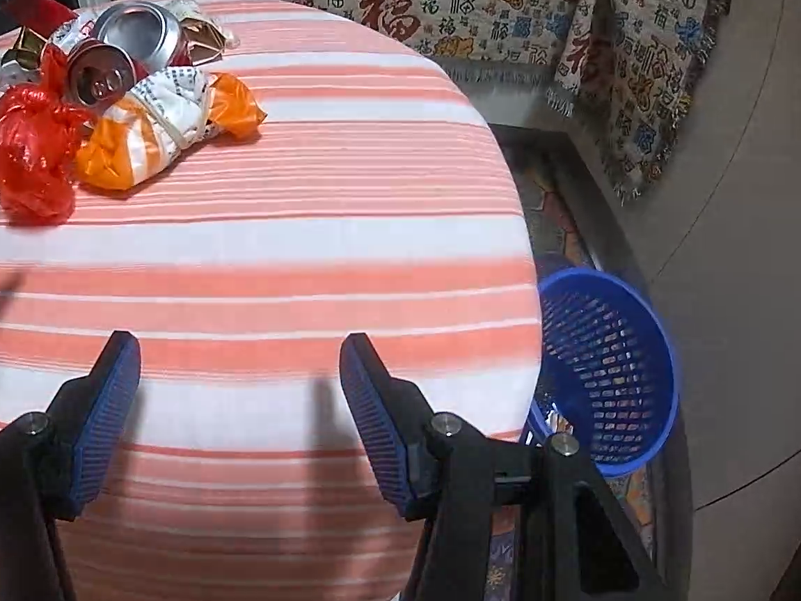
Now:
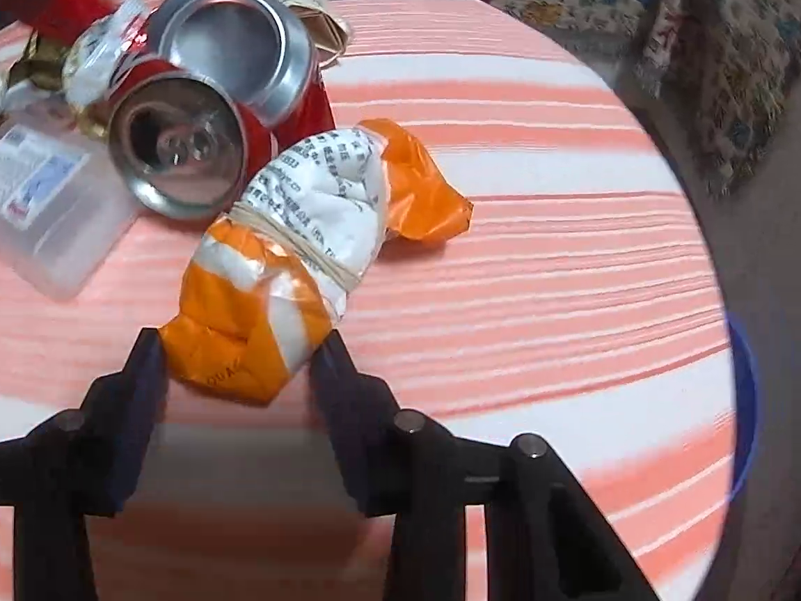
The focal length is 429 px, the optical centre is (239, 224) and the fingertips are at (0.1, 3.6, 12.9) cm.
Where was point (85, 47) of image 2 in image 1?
[56, 37]
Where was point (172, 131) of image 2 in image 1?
[100, 77]
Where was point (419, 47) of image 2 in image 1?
[285, 48]
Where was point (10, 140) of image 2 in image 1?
[1, 90]
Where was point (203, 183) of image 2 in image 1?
[111, 99]
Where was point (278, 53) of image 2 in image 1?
[160, 35]
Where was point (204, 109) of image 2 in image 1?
[116, 64]
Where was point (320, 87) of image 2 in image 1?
[188, 56]
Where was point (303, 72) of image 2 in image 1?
[174, 46]
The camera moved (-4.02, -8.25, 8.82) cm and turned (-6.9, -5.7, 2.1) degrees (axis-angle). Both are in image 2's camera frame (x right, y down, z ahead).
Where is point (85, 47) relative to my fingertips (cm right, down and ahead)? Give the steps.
Same point in image 1: (56, 37)
Lens distortion: too large to triangulate
Estimated depth ≈ 17.8 cm
Right of the camera ≈ -7.2 cm
Down from the camera ≈ -8.2 cm
From the fingertips = (right, down, depth) − fingertips = (-7.2, -8.2, 17.8) − (0.1, 3.6, 12.9) = (-7.3, -11.8, 4.9) cm
Between the fingers? no
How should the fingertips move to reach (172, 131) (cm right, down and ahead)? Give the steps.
Same point in image 1: (100, 77)
Lens distortion: too large to triangulate
Estimated depth ≈ 14.4 cm
Right of the camera = (x − centre x) × depth ÷ focal length = (172 − 239) × 14.4 ÷ 429 = -2.2 cm
Down from the camera = (y − centre y) × depth ÷ focal length = (131 − 224) × 14.4 ÷ 429 = -3.1 cm
From the fingertips = (right, down, depth) − fingertips = (-2.2, -3.1, 14.4) − (0.1, 3.6, 12.9) = (-2.3, -6.7, 1.5) cm
Between the fingers? no
